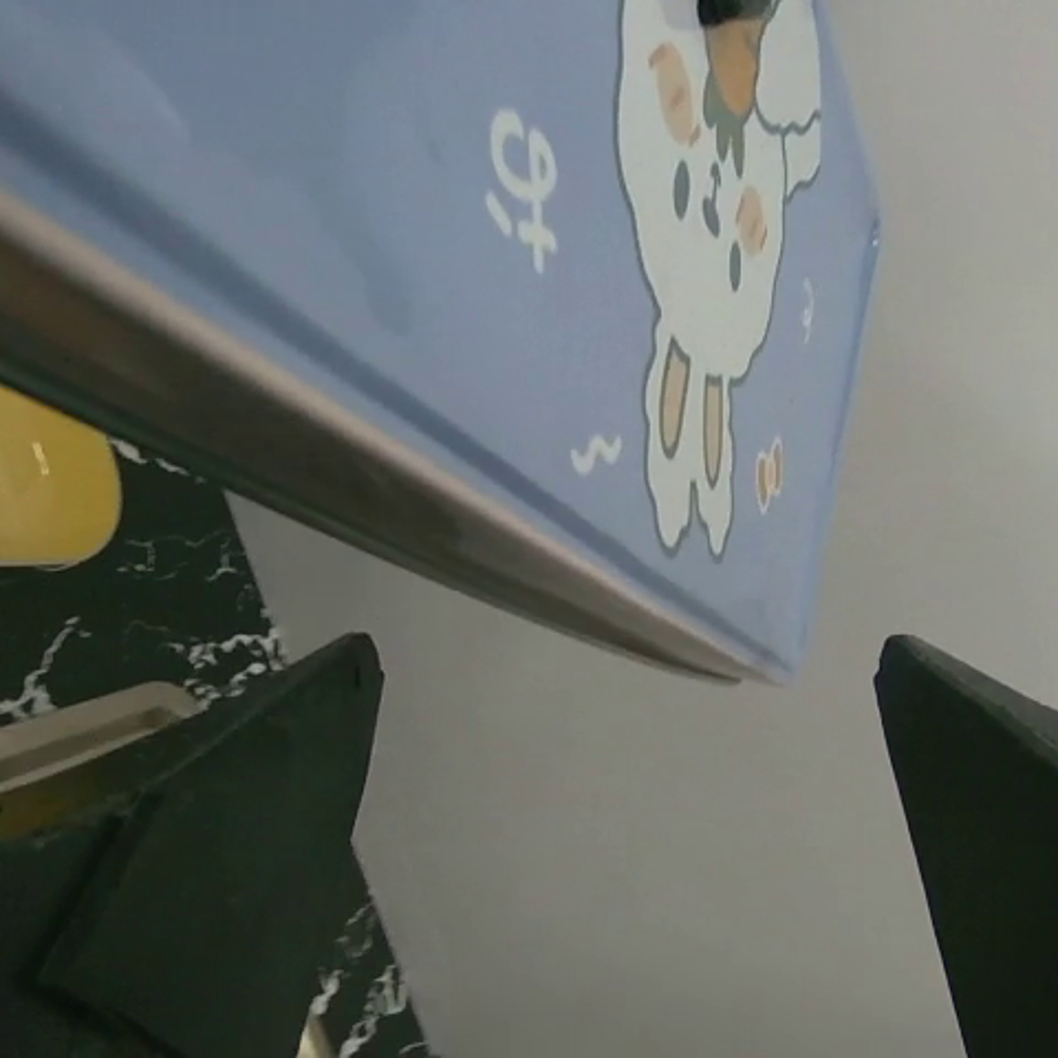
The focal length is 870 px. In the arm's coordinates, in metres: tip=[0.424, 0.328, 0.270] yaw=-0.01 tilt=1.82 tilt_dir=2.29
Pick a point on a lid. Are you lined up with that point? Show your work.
Lid: pixel (474, 243)
Spot straight below the gripper: (624, 650)
Error right in the picture ≈ -0.049 m
Error up in the picture ≈ -0.084 m (as if seen from straight overhead; perspective puts the point's pixel above the landing spot)
Picture right, in the arm's axes = (cos(yaw), sin(yaw)) = (cos(-0.01), sin(-0.01)) = (1.000, -0.010)
Picture up, in the arm's axes = (-sin(yaw), cos(yaw)) = (0.010, 1.000)
Move = error right · picture right + error up · picture up = -0.049 · (1.000, -0.010) + (-0.084) · (0.010, 1.000) = (-0.050, -0.084) m
New position = tip + move = (0.424, 0.328) + (-0.050, -0.084) = (0.374, 0.244) m
Distance to move = √((-0.050)² + (-0.084)²) = 0.098 m
Lined up (within 0.02 m)? 0.098 ≥ 0.02, so no
